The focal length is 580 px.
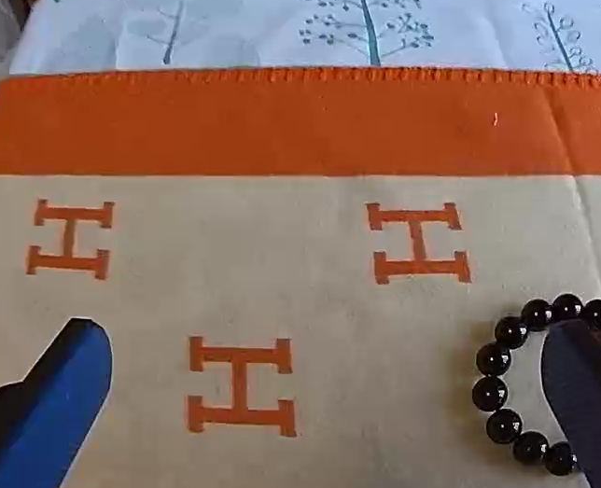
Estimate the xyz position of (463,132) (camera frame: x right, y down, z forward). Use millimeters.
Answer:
(89, -60, 301)

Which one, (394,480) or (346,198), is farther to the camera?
(346,198)

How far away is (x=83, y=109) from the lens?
0.316m

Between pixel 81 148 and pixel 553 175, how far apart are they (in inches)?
10.27

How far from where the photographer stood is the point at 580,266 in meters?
0.262

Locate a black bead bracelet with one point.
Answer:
[496, 397]

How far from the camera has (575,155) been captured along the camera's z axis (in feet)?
0.961

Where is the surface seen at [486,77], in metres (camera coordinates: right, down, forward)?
(0.111, -0.097, 0.318)

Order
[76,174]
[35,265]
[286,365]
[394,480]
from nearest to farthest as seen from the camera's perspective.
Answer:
1. [394,480]
2. [286,365]
3. [35,265]
4. [76,174]

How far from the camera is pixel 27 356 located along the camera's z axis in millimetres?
249

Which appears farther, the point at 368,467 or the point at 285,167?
the point at 285,167

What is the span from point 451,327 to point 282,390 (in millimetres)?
80

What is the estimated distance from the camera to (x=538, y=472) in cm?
21.9

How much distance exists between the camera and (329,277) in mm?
266

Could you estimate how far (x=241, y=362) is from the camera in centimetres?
24.8

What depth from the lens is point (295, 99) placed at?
314 millimetres

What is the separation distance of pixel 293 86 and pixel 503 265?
0.154 m

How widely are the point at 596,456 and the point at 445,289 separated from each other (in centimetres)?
17.8
